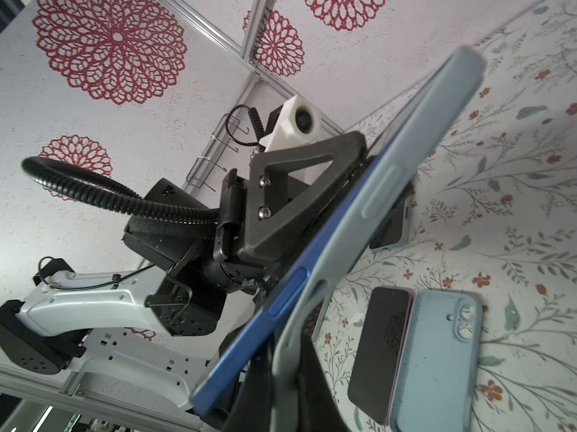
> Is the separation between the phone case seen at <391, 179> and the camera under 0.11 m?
yes
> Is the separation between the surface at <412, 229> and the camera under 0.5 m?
yes
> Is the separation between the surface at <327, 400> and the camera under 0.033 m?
no
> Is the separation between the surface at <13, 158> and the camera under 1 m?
yes
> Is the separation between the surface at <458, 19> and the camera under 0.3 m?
no
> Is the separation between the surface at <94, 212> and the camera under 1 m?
yes
